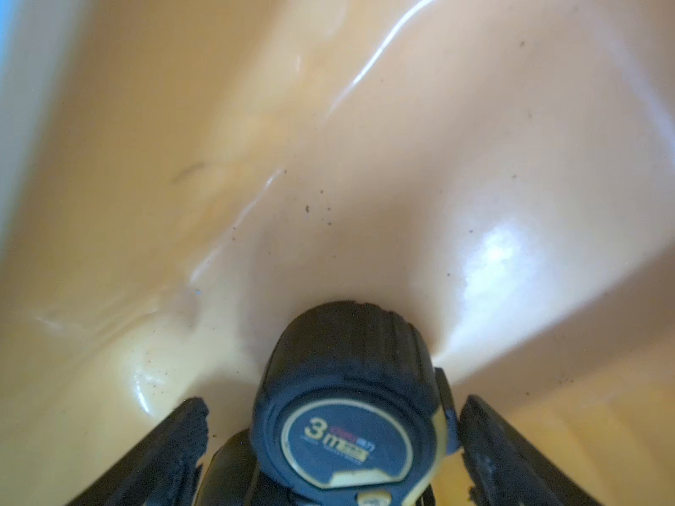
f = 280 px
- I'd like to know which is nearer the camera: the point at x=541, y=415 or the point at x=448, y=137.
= point at x=448, y=137
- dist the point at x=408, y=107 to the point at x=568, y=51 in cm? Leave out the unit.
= 3.8
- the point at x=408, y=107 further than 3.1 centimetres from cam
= Yes
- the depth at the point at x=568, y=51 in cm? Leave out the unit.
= 6.8
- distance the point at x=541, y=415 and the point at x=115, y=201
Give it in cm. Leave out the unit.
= 17.8
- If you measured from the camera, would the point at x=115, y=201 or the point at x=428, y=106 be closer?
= point at x=428, y=106
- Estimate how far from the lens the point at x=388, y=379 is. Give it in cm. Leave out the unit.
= 8.1
